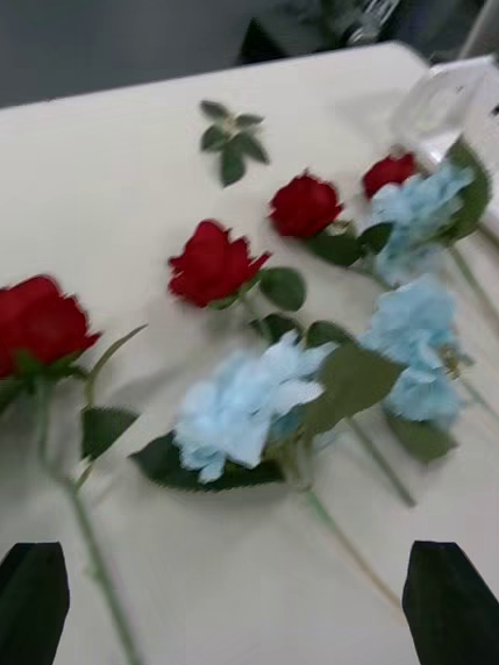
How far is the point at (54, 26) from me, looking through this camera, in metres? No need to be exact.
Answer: 1.95 m
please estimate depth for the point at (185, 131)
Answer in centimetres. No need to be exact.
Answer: 57 cm
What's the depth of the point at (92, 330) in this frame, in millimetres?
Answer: 387 mm
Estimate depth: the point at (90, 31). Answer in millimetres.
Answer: 2020 mm
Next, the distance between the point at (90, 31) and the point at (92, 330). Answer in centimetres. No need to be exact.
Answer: 221 cm
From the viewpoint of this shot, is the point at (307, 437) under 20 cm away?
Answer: no
